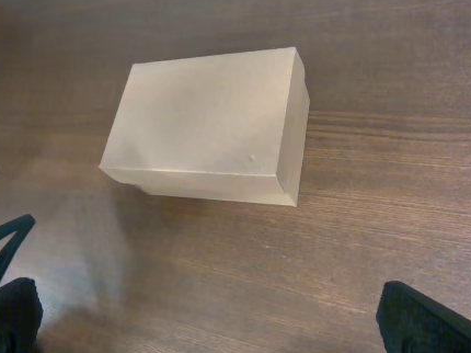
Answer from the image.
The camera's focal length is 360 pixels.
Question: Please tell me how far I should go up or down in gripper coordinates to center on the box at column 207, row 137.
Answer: It's 4.7 centimeters down in the gripper's frame.

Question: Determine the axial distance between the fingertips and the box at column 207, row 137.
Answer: 25.2 centimeters more.

